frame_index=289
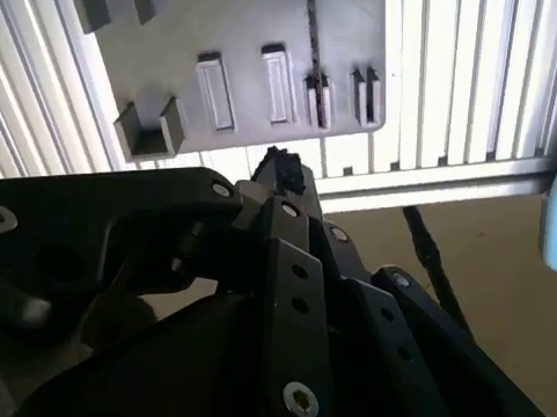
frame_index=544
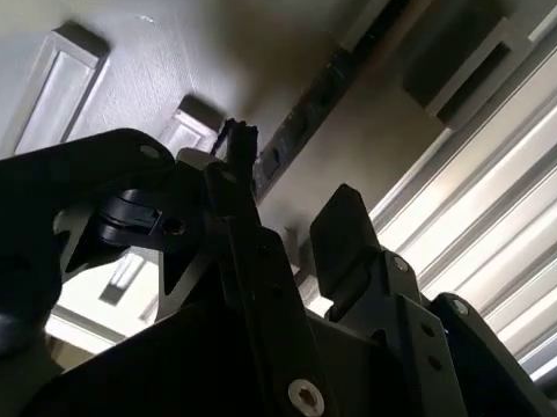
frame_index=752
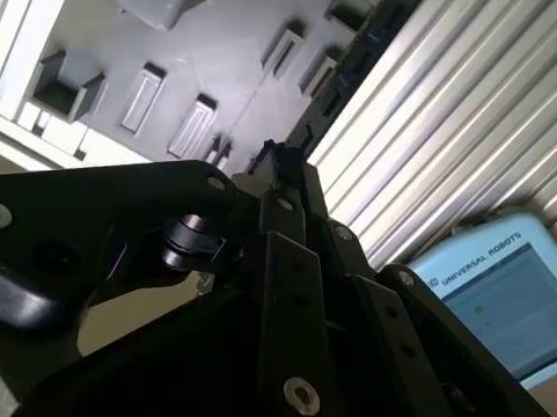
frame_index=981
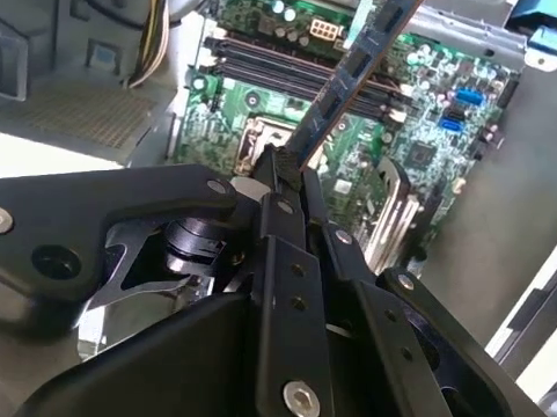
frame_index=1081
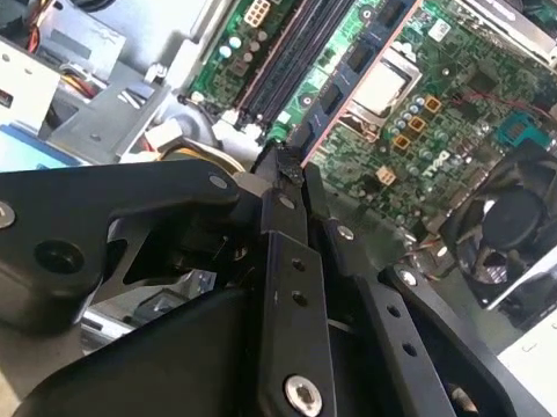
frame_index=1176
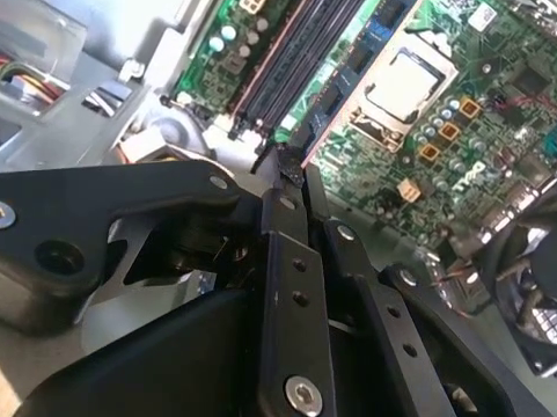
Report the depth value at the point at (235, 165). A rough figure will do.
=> 329 mm
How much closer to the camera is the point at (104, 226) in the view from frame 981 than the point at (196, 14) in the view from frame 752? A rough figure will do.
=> 258 mm
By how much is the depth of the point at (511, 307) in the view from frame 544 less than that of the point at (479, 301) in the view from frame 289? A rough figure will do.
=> 1218 mm
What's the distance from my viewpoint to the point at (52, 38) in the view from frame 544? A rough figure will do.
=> 148 mm
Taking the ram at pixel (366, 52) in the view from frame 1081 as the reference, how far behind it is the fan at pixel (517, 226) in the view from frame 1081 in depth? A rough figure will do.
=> 133 mm
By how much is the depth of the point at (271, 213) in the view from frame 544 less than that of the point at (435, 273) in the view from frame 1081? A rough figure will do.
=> 176 mm
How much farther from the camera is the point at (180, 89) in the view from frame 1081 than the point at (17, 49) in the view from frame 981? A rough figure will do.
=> 150 mm
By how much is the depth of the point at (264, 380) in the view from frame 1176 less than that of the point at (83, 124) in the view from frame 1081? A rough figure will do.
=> 185 mm
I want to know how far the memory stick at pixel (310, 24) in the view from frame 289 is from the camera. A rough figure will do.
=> 319 mm
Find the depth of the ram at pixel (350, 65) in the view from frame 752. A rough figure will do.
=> 154 mm
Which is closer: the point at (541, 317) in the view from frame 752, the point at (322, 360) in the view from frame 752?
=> The point at (322, 360) in the view from frame 752
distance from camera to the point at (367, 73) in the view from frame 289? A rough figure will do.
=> 333 mm
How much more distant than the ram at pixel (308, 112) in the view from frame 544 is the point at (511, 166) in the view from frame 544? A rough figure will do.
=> 35 mm
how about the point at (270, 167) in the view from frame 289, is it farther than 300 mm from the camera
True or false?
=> False
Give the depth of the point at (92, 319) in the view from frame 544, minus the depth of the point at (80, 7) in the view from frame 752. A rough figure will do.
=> -105 mm
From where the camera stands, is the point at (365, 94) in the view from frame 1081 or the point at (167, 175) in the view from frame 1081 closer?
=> The point at (167, 175) in the view from frame 1081
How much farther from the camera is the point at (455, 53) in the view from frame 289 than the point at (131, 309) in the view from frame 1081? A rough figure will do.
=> 54 mm
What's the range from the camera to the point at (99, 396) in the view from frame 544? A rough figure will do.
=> 60 mm
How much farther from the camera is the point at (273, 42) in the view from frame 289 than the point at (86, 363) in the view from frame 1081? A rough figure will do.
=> 264 mm
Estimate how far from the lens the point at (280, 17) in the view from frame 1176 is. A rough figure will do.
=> 262 mm
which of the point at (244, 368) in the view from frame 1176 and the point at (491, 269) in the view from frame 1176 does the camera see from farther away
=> The point at (491, 269) in the view from frame 1176
